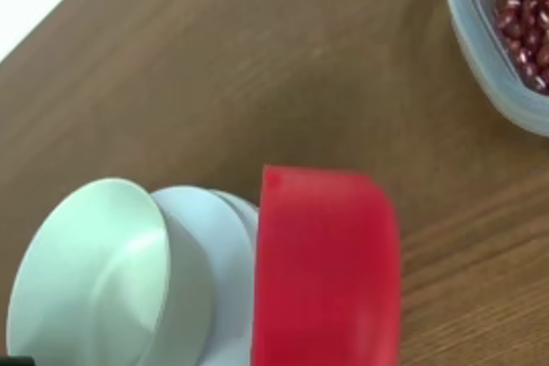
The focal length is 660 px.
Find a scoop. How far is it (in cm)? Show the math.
Position in the image: (326, 287)
Edges: (255, 325), (397, 335)
Apparent span = sqrt((397 - 255)^2 + (335 - 325)^2) = 142 px
True span ≈ 2.2 cm
Distance = focal length * true span / apparent span = 660 * 2.2 / 142 = 10.2 cm
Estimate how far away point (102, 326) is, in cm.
37.0
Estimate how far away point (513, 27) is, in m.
0.25
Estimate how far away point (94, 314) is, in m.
0.38
